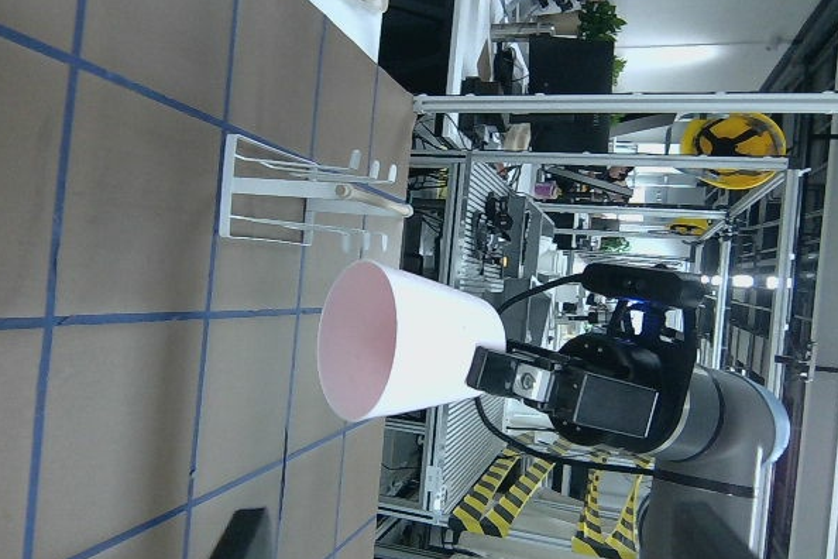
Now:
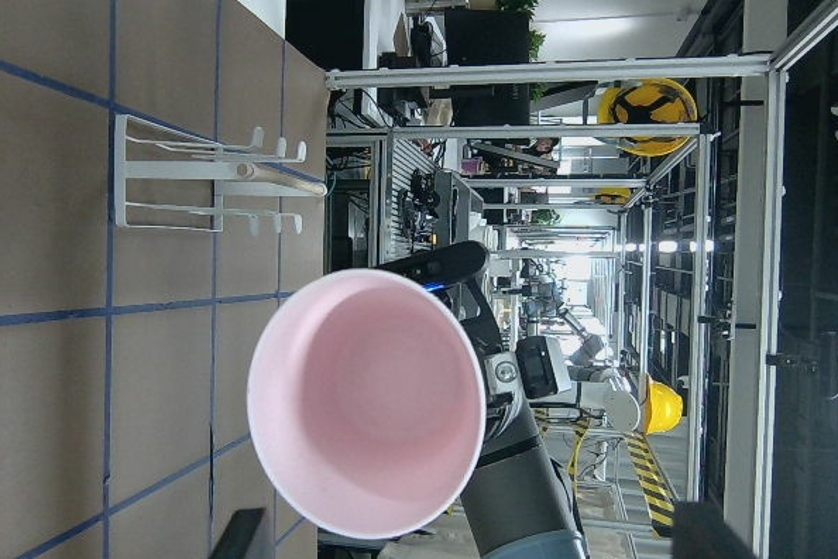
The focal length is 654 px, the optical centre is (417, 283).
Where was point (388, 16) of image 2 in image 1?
[474, 42]
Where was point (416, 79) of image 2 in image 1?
[500, 106]
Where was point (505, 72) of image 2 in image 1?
[588, 102]
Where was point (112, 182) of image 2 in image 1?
[219, 196]
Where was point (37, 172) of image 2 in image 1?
[157, 185]
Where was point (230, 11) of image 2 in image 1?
[332, 39]
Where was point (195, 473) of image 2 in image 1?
[270, 474]
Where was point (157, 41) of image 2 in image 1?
[266, 66]
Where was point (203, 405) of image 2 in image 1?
[281, 410]
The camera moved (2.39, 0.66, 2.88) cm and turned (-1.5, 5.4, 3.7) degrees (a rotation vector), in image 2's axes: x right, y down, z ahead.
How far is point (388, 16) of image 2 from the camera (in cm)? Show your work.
In image 1: (474, 42)
Lens distortion: small
Corrected for the turn = (474, 42) rotated by (1.5, -5.4, -3.7) degrees = (396, 22)
Disparity in x = 396 - 388 = 8 px, too small to triangulate
Depth by eye ≈ 202.1 cm
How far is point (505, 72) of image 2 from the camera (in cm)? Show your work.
In image 1: (588, 102)
Lens distortion: small
Corrected for the turn = (588, 102) rotated by (1.5, -5.4, -3.7) degrees = (512, 78)
Disparity in x = 512 - 505 = 7 px, too small to triangulate
Depth by eye ≈ 136.9 cm
